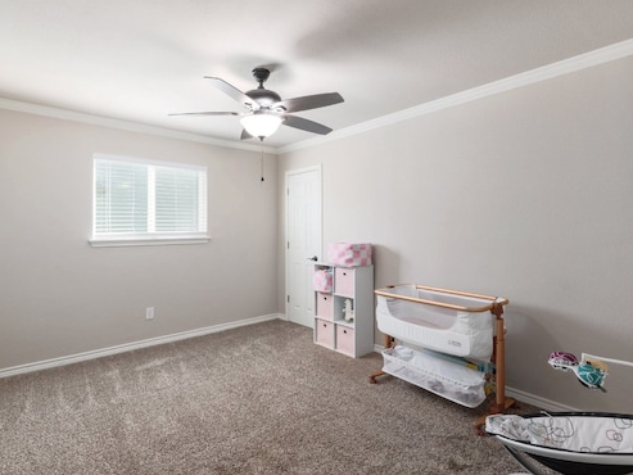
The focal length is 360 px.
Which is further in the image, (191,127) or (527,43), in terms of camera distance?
(191,127)

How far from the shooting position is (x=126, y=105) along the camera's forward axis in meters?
3.23

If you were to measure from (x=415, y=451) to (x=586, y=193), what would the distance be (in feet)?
6.62

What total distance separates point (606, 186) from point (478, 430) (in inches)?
70.3

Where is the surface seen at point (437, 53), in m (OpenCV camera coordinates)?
(0.79, -1.22, 2.38)

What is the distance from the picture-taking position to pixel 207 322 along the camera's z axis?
438 cm

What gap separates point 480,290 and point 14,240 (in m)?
4.07

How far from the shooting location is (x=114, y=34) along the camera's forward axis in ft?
6.71

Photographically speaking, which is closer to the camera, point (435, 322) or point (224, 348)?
point (435, 322)

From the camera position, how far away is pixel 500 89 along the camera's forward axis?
9.39ft

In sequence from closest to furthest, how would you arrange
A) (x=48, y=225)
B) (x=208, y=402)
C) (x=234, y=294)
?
(x=208, y=402), (x=48, y=225), (x=234, y=294)

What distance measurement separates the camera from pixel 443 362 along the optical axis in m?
2.81

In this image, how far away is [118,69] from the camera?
2.50 meters

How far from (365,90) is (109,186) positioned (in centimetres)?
276

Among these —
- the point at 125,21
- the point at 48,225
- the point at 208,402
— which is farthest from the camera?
the point at 48,225

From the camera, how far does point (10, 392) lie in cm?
279

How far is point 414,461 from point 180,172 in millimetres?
3658

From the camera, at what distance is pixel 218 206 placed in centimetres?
449

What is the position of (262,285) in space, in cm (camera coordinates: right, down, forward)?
(-75, 66, 494)

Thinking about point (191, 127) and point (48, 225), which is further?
point (191, 127)

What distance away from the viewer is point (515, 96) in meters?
2.80

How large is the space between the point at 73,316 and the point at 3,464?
1.67 meters

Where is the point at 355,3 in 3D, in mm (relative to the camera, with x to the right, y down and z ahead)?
(194, -1204, 1829)
